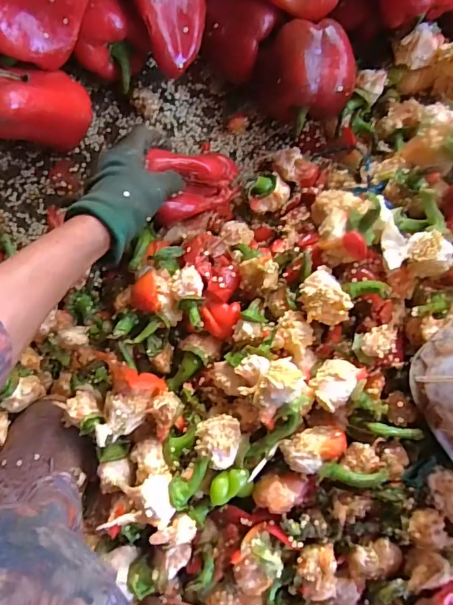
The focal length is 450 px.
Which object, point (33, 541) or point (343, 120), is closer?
point (33, 541)

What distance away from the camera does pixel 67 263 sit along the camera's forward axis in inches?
12.95

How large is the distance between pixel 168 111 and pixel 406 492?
42.7 cm

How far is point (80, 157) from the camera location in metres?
0.463

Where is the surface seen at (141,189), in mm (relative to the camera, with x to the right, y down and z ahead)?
(-73, -97, 374)

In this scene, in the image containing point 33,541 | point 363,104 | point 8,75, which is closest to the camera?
point 33,541

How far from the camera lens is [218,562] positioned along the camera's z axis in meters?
0.402

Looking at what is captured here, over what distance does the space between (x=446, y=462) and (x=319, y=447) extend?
0.111 m

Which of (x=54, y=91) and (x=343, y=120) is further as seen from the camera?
(x=343, y=120)

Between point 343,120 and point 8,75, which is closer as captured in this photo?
point 8,75

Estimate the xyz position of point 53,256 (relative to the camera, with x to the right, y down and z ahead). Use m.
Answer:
(-0.126, -0.034, 0.321)

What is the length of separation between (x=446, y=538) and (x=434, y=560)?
0.021 m

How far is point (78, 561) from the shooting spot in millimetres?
146

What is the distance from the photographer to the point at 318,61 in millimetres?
398

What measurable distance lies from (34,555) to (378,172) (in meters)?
0.419

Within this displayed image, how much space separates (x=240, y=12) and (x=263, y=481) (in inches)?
16.58

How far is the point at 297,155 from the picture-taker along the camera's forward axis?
0.459m

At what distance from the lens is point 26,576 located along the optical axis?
131mm

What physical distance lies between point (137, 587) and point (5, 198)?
39.1 centimetres

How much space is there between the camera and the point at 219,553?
0.398 metres

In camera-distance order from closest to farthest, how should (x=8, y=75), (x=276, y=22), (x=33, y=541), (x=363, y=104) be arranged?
(x=33, y=541)
(x=8, y=75)
(x=276, y=22)
(x=363, y=104)

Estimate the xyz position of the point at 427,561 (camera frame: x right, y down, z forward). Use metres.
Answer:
(0.161, 0.206, 0.376)

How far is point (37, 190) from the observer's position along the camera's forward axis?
18.30 inches
